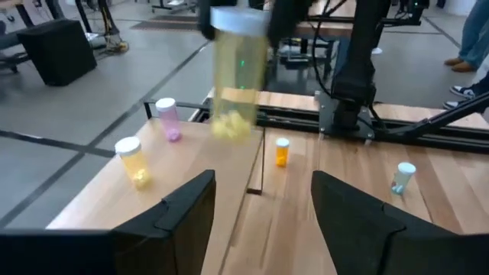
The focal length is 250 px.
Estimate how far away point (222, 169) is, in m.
0.321
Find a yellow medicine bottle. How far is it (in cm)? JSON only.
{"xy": [127, 145], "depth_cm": 27.2}
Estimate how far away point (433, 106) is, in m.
2.173
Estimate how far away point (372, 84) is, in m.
0.520
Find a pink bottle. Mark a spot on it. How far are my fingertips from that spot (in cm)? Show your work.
Where the fingertips would meet: at (268, 182), depth ≈ 11.0 cm
Pink bottle: at (165, 104), depth ≈ 34.0 cm
Ahead = object depth - fingertip depth = 34.0 - 11.0 = 23.0 cm
Right of the fingertips ≈ -12.1 cm
Down from the fingertips ≈ -6.7 cm
Total distance = √(ahead² + right² + down²) = √(23.0² + (-12.1)² + (-6.7)²) = 26.8 cm
